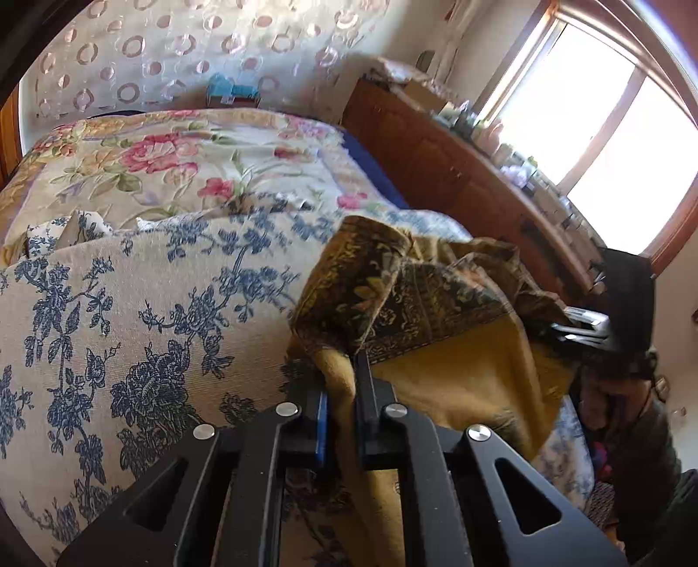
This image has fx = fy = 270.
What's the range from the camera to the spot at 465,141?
About 1.111 meters
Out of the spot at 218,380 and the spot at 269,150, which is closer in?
The spot at 218,380
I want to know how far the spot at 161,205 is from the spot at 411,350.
About 0.556 meters
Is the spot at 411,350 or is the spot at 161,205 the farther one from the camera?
The spot at 161,205
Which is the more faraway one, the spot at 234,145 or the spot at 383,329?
The spot at 234,145
